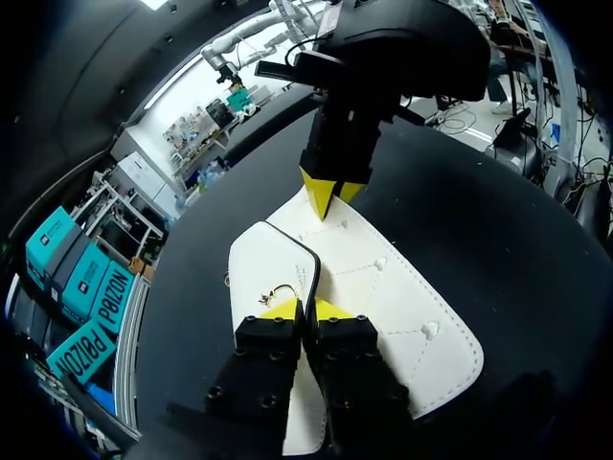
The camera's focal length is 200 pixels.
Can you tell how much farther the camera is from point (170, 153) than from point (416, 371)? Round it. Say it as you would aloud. one hundred fifty-eight inches
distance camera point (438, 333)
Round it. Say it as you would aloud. three inches
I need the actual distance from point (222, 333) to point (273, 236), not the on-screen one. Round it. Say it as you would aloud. five inches
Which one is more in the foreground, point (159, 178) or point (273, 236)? point (273, 236)
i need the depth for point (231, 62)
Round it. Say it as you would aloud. thirty-five inches
